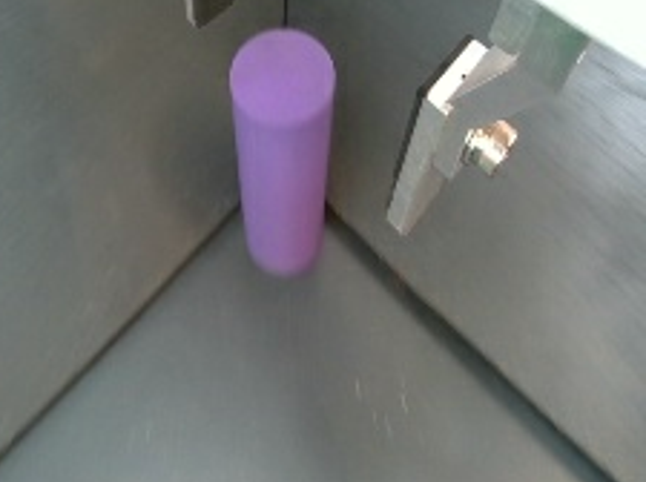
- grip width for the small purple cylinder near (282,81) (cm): 4.4
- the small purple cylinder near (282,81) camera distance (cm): 21.0
